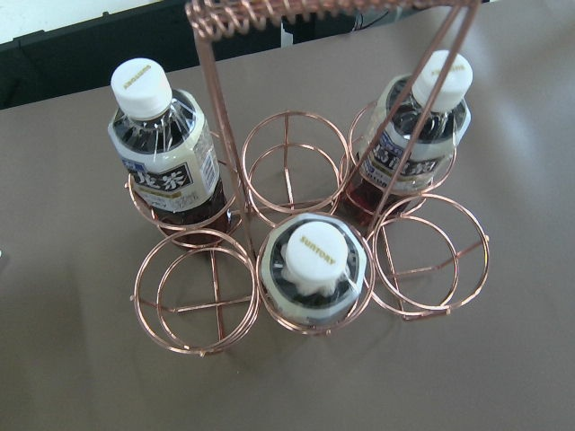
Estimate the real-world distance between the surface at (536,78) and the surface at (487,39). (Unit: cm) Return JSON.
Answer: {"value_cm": 7.5}
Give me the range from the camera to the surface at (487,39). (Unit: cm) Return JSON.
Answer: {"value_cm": 50.8}
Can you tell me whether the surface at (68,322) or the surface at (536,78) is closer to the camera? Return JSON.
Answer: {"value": "surface at (68,322)"}
